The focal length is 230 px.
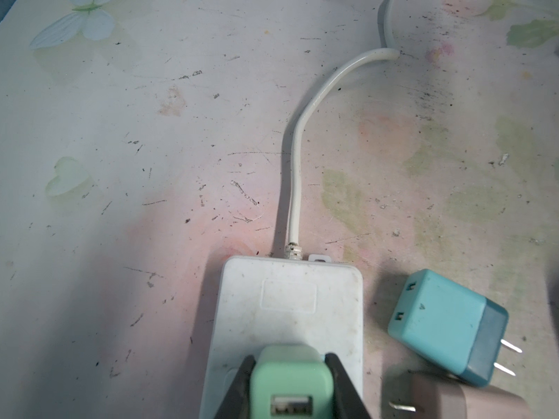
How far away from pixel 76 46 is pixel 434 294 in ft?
1.209

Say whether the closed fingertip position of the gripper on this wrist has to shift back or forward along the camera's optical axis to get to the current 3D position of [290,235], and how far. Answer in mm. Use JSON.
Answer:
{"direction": "forward", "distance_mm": 70}

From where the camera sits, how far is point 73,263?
174mm

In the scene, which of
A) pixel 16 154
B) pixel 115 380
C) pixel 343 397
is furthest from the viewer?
pixel 16 154

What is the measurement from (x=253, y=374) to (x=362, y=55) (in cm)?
24.0

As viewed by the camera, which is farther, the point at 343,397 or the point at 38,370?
the point at 38,370

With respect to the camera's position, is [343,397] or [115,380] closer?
[343,397]

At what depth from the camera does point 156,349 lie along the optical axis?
148mm

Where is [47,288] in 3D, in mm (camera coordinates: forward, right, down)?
(169, -164, 53)

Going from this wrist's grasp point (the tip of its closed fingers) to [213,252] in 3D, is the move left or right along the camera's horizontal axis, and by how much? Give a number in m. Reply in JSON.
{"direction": "left", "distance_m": 0.050}

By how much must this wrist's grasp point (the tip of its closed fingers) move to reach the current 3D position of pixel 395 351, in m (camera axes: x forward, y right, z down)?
(0.043, 0.067, 0.022)

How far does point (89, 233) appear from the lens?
0.595 feet

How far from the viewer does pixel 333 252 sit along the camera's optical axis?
0.158 m

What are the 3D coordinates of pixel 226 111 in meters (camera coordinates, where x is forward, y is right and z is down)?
(0.209, -0.045, -0.077)

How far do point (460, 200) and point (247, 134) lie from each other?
16.8 cm

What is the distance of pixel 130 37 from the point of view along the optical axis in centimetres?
25.1

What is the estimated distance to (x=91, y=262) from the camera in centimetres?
17.3

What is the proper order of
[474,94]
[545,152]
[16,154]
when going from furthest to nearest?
[16,154] → [474,94] → [545,152]

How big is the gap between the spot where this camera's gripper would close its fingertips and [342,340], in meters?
0.036

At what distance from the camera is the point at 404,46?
21.7 centimetres

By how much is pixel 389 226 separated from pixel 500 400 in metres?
0.100

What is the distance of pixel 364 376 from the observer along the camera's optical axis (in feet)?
0.423

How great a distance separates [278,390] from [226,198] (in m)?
0.133

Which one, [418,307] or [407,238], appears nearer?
[418,307]

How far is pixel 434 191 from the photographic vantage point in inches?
6.59

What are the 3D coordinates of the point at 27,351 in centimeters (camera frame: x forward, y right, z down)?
(15.6, -16.8, 8.8)

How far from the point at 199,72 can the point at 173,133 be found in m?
0.063
